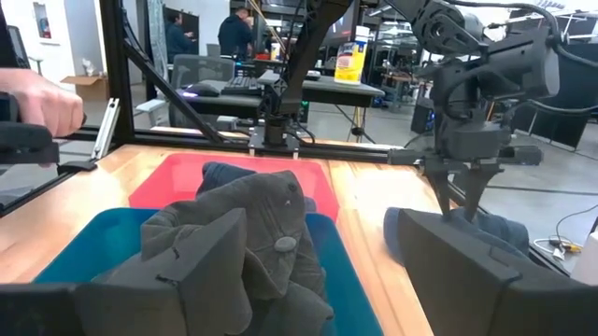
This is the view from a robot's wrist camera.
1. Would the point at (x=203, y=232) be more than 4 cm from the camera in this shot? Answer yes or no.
Yes.
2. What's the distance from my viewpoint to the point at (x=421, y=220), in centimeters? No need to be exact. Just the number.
9
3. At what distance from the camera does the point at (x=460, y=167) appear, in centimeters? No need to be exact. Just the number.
40
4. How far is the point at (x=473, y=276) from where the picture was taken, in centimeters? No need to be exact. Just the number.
7
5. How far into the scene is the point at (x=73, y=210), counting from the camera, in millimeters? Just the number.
449
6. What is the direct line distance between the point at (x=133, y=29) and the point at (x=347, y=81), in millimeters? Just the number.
782
